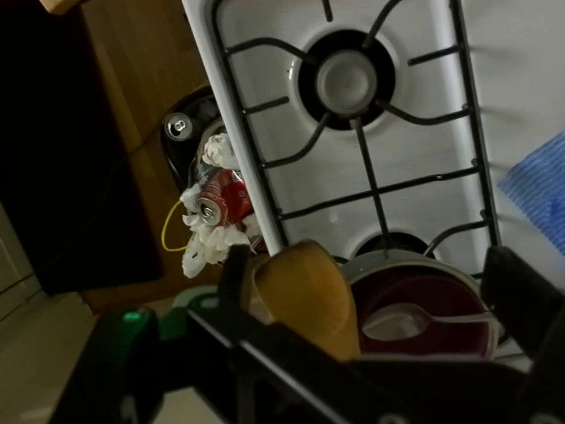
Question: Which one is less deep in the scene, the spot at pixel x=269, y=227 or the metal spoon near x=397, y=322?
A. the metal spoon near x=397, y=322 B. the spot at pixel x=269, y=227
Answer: A

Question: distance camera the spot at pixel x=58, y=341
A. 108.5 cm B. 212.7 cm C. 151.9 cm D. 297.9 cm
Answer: C

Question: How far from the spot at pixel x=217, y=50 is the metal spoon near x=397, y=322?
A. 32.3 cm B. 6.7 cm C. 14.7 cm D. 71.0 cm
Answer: A

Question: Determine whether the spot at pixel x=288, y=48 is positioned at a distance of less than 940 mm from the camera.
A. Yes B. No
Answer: A

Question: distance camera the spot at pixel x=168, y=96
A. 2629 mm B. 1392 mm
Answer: B

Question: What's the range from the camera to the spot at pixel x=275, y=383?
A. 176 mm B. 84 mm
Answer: B

